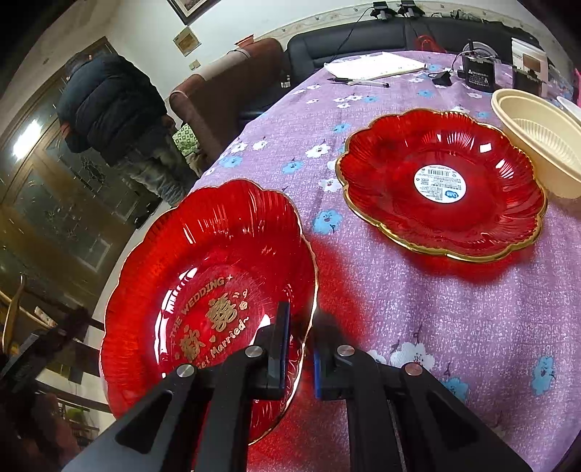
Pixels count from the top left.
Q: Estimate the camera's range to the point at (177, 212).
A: About 17.5 cm
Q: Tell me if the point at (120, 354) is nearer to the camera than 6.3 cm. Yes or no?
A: No
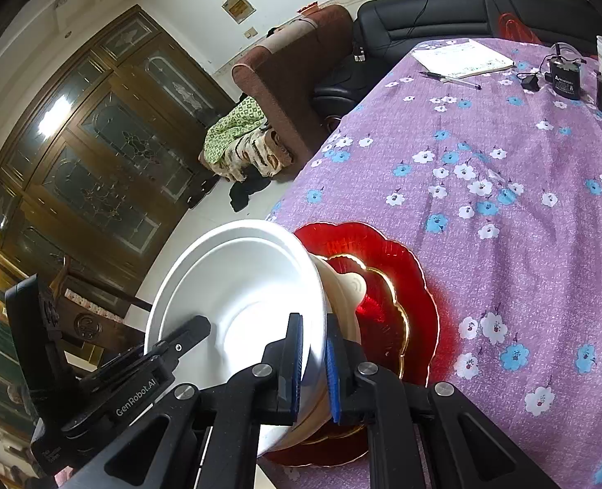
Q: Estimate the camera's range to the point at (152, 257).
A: About 268.0 cm
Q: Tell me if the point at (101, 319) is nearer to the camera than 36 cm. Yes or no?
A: No
